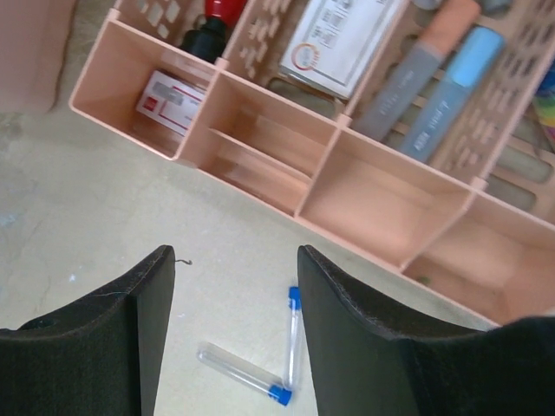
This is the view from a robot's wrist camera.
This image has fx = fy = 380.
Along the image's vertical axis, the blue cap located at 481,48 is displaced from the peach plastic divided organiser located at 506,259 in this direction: up.
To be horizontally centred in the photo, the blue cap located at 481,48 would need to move left.
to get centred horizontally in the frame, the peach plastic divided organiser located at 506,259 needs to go left.
